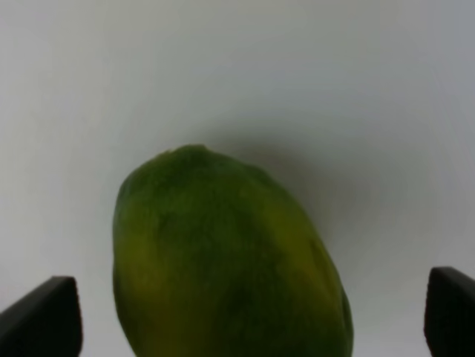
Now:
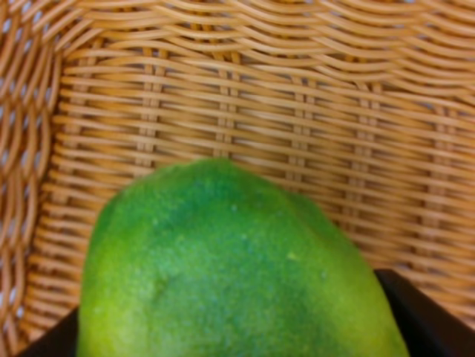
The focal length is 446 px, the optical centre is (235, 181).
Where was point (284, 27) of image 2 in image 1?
out of view
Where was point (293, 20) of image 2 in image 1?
out of view
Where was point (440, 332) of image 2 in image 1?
on the gripper
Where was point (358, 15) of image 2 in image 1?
out of view
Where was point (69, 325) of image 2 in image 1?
on the gripper
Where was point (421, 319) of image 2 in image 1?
on the gripper
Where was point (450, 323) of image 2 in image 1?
on the gripper
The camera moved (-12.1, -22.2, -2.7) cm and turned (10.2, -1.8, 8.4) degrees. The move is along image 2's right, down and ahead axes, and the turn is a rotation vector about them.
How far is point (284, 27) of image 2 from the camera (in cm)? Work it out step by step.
In image 1: out of view, so can't triangulate
Depth ≈ 17.3 cm
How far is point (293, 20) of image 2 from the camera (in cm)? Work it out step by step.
In image 1: out of view, so can't triangulate
Depth ≈ 17.1 cm
